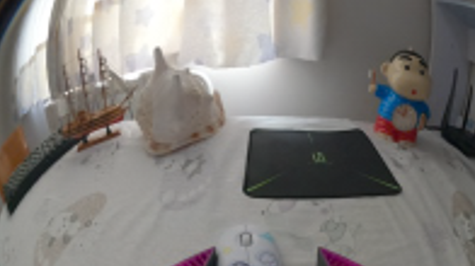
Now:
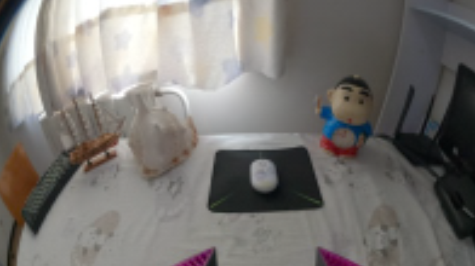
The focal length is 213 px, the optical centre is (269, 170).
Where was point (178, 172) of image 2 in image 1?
[198, 150]
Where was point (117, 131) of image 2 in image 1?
[124, 103]
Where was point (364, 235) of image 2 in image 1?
[453, 225]
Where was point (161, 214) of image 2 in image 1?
[167, 198]
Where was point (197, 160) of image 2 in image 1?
[225, 138]
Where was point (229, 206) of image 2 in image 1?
[275, 191]
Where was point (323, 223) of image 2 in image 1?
[409, 213]
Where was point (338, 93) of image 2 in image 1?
[395, 64]
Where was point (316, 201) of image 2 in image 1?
[393, 187]
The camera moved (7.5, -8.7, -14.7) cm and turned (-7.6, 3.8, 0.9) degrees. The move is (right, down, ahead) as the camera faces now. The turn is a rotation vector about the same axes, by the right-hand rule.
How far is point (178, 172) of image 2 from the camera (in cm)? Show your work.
Same point in image 1: (198, 150)
Lens distortion: too large to triangulate
Depth ≈ 49.7 cm
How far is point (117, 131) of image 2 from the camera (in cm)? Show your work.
Same point in image 1: (124, 103)
Lens distortion: too large to triangulate
Depth ≈ 49.6 cm
